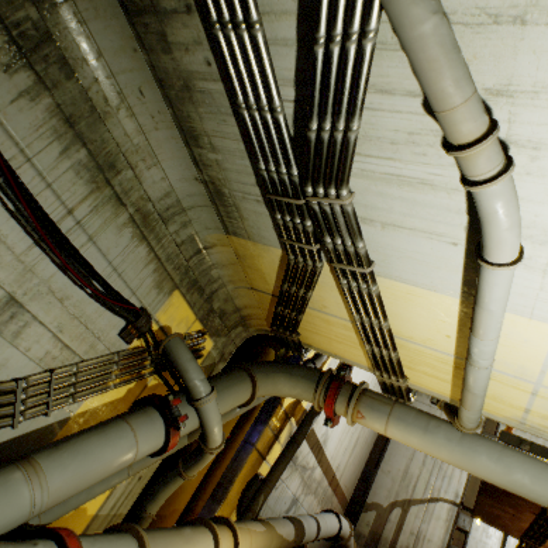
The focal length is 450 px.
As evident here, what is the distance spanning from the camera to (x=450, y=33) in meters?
2.22

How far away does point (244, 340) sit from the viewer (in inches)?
278

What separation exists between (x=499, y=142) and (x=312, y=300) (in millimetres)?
3165

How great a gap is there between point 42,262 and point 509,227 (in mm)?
3696

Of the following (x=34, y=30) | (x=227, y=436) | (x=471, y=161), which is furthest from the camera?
(x=227, y=436)

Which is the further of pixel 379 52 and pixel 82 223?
pixel 82 223

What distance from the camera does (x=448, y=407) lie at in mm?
5853

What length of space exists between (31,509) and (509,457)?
4.97 m

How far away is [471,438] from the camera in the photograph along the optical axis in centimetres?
552

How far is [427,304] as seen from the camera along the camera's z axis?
4.34m

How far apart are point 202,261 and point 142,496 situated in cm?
330

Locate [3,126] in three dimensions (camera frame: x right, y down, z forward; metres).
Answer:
(-2.01, -1.11, 3.43)

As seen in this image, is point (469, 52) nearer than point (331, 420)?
Yes

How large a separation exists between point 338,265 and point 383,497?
1455cm

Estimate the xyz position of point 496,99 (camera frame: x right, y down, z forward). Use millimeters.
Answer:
(1280, -1005, 2504)

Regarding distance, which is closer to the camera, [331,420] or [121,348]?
[121,348]

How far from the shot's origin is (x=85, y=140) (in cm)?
400

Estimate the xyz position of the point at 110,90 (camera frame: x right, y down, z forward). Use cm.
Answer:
(-143, -162, 401)

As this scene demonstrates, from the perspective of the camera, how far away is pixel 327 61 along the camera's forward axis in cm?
273

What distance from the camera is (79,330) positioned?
4.50 metres

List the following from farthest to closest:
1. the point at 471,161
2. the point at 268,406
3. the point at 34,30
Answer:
the point at 268,406, the point at 34,30, the point at 471,161

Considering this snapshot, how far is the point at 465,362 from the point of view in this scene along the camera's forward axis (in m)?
4.37

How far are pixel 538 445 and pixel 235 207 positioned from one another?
7020 millimetres
